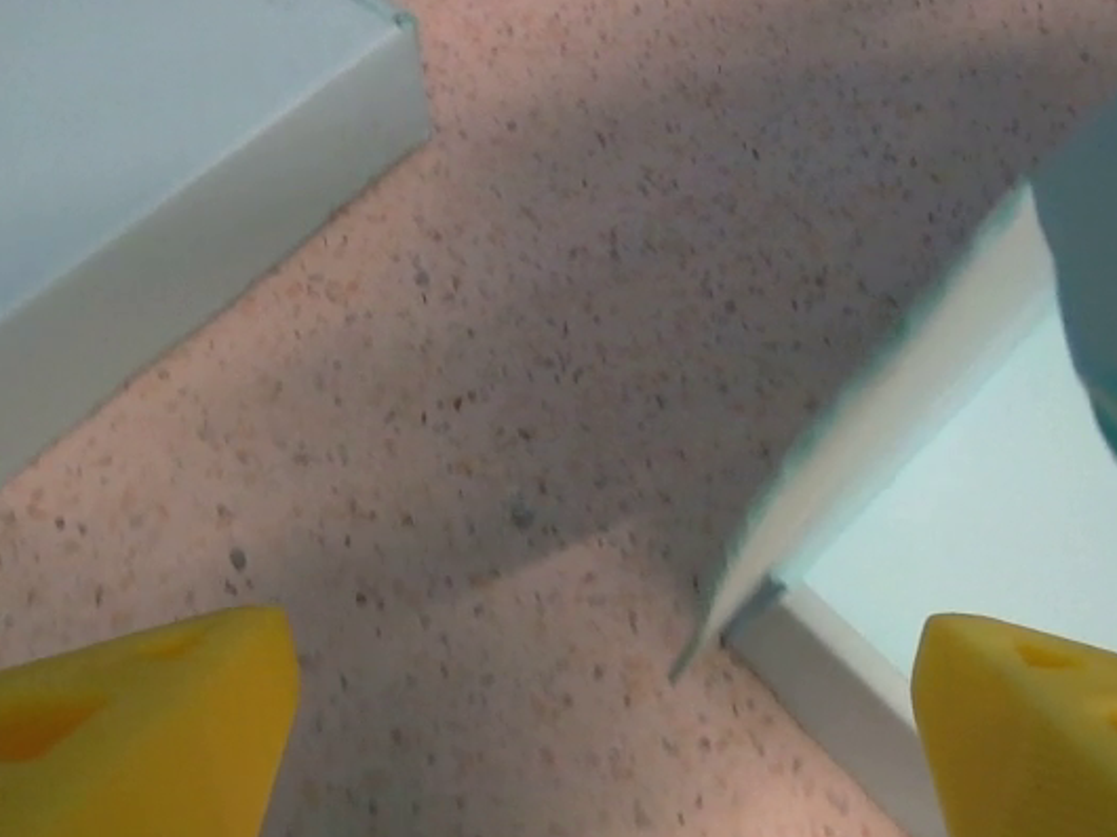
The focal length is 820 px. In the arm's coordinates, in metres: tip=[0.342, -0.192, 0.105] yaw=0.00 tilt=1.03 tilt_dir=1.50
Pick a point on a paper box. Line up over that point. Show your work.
Paper box: pixel (959, 481)
Spot straight below the gripper: (555, 747)
Gap right in the picture ≈ 0.101 m
Gap up in the picture ≈ 0.063 m
Picture right, in the arm's axes = (cos(yaw), sin(yaw)) = (cos(0.00), sin(0.00)) = (1.000, 0.000)
Picture up, in the arm's axes = (-sin(yaw), cos(yaw)) = (0.000, 1.000)
Move = gap right * picture right + gap up * picture up = 0.101 * (1.000, 0.000) + 0.063 * (0.000, 1.000) = (0.101, 0.063) m
New position = tip + move = (0.342, -0.192) + (0.101, 0.063) = (0.443, -0.129) m
Length of the move = sqrt(0.101^2 + 0.063^2) = 0.119 m
Lined up to begin with (within 0.02 m)? 0.119 >= 0.02, so no
